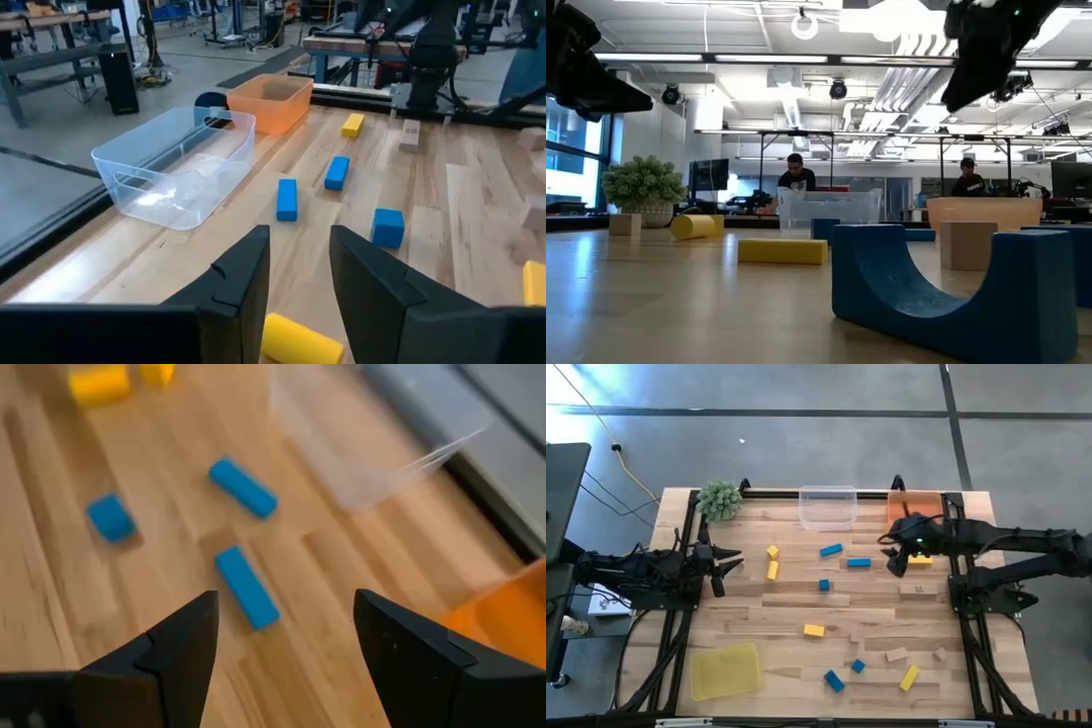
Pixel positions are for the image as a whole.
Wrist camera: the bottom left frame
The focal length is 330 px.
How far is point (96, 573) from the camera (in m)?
0.303
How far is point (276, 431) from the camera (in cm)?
37.5
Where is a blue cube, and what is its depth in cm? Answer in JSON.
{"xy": [112, 519], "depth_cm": 29.4}
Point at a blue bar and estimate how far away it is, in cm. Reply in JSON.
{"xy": [247, 586], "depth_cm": 28.9}
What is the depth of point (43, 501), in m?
0.329
